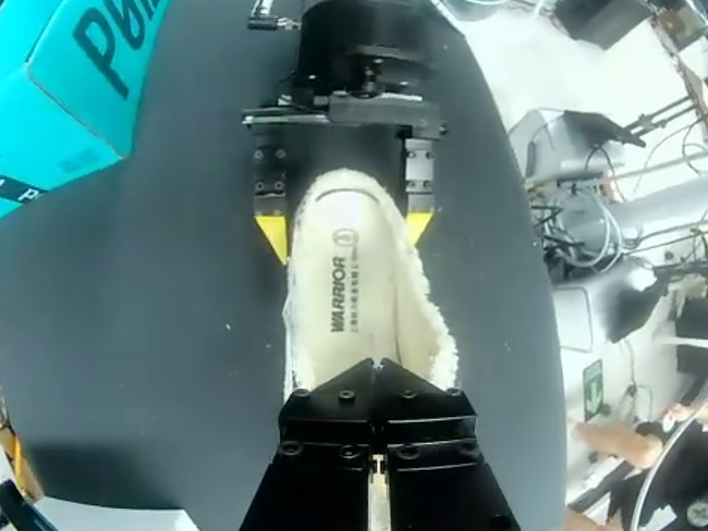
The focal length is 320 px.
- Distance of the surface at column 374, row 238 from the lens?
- 21.3cm
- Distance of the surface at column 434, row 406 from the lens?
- 8.3cm
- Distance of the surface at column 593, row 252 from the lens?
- 77.5cm
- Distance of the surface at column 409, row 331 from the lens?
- 19.7cm
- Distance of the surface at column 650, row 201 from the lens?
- 59.7cm
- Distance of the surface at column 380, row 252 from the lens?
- 21.4cm
